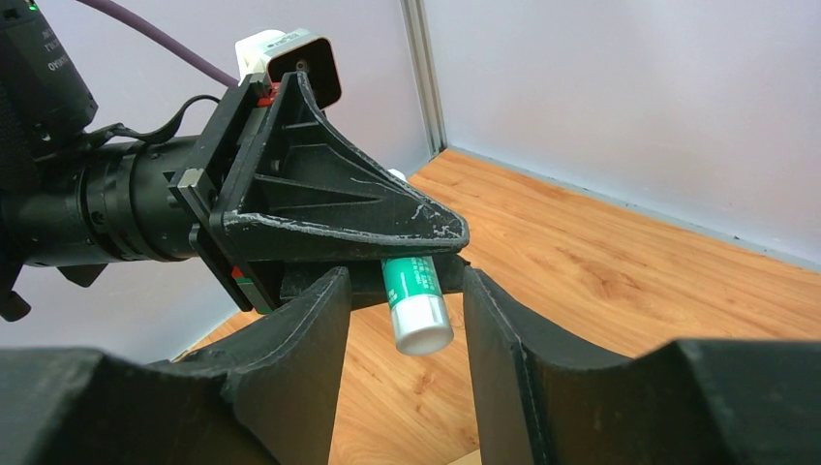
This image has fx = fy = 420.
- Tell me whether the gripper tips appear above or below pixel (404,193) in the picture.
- below
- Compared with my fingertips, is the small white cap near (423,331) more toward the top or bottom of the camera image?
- bottom
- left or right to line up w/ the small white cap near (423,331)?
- right
